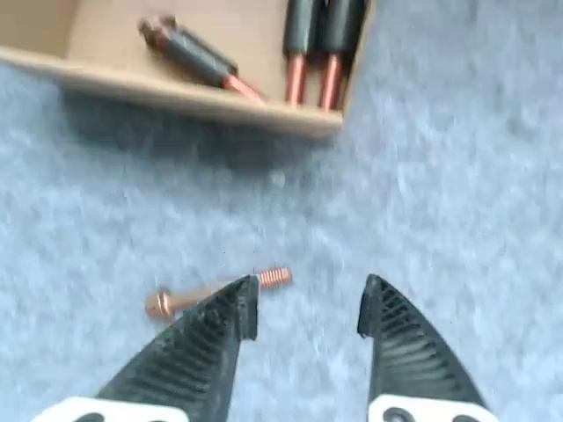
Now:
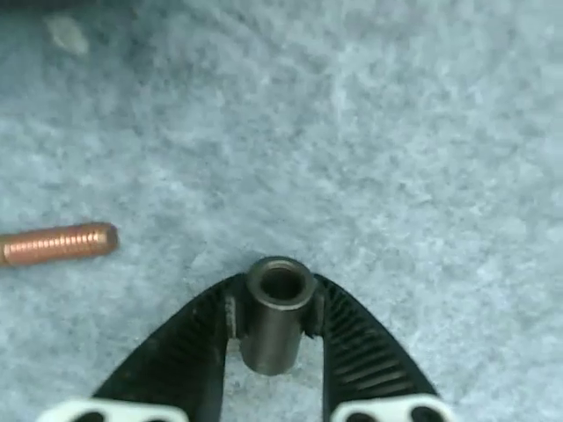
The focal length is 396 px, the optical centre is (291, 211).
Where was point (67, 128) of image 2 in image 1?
[271, 218]
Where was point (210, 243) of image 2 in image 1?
[341, 271]
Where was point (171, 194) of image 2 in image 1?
[323, 243]
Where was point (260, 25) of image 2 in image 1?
[358, 161]
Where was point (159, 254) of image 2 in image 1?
[314, 281]
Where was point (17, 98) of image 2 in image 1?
[249, 207]
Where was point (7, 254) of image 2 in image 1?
hidden
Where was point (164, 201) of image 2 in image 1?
[316, 249]
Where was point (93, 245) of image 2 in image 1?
[284, 276]
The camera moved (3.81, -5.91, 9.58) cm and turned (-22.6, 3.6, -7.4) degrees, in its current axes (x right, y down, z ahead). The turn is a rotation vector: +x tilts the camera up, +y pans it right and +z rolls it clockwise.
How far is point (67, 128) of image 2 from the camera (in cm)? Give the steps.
Same point in image 1: (271, 218)
Lens distortion: small
Without the rotation = (271, 218) rotated by (22.6, -3.6, 7.4) degrees = (253, 50)
Shift in x = 253 - 67 = 186 px
Pixels from centre = 253 - 291 = -38 px
Depth = (focal length · move right - pixels from centre · move ahead) / shift = (396 · 3.81 - (-38) · 9.58) / 186 = (1508.76 - (-364.04)) / 186 = 1872.8 / 186 = 10.1 cm
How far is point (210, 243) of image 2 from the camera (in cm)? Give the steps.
Same point in image 1: (341, 271)
Lens distortion: small
Without the rotation = (341, 271) rotated by (22.6, -3.6, 7.4) degrees = (318, 117)
Shift in y = 117 - 243 = -126 px
Pixels from centre = 117 - 211 = -94 px
Depth = (focal length · move down - pixels from centre · move ahead) / shift = (396 · (-5.91) - (-94) · 9.58) / (-126) = (-2340.36 - (-900.52)) / (-126) = -1439.84 / (-126) = 11.4 cm
